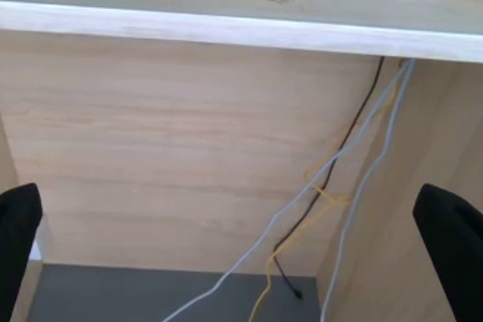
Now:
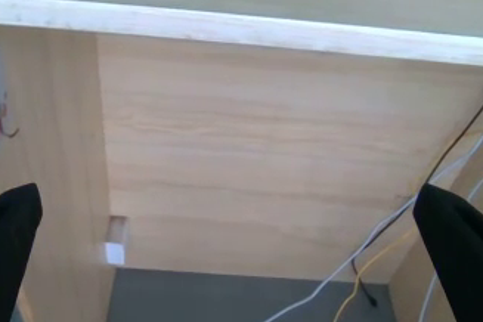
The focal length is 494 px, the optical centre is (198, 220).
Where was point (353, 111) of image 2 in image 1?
[242, 102]
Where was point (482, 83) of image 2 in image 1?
[363, 72]
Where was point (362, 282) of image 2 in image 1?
[285, 275]
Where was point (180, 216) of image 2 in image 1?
[95, 210]
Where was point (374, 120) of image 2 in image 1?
[264, 111]
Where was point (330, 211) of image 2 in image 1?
[241, 204]
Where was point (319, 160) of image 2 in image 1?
[219, 152]
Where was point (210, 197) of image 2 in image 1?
[120, 191]
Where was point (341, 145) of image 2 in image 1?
[238, 137]
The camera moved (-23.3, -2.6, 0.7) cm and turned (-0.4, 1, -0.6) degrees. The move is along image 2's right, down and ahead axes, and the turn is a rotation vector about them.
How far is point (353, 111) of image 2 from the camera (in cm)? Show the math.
Match in image 1: (242, 102)
Lens distortion: small
With the camera's turn undone = (242, 102) rotated by (0.4, -1, 0.6) degrees = (235, 99)
Parallax in x = 235 - 353 = -118 px
Pixels from centre = 235 - 198 = 37 px
Depth = (focal length · move right - pixels from centre · move ahead) / parallax = (494 · (-23.3) - 37 · 0.7) / (-118) = (-11510.2 - 25.9) / (-118) = -11536.1 / (-118) = 97.8 cm
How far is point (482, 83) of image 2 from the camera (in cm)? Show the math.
Match in image 1: (363, 72)
Lens distortion: small
With the camera's turn undone = (363, 72) rotated by (0.4, -1, 0.6) degrees = (355, 71)
Parallax in x = 355 - 482 = -127 px
Pixels from centre = 355 - 198 = 157 px
Depth = (focal length · move right - pixels from centre · move ahead) / parallax = (494 · (-23.3) - 157 · 0.7) / (-127) = (-11510.2 - 109.9) / (-127) = -11620.1 / (-127) = 91.5 cm
